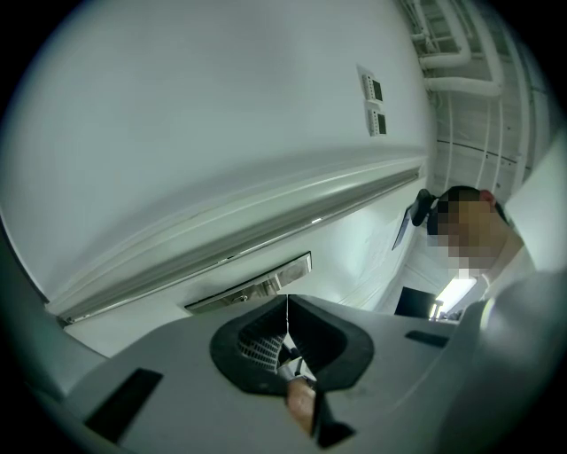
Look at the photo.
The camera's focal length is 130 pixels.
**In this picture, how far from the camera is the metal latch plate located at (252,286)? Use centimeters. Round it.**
29

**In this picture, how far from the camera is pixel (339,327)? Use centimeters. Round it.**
6

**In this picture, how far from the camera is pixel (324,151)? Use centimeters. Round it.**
27

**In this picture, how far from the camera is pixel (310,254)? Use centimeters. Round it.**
34

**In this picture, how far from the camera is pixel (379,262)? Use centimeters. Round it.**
61

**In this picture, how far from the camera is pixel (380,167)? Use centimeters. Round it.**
34

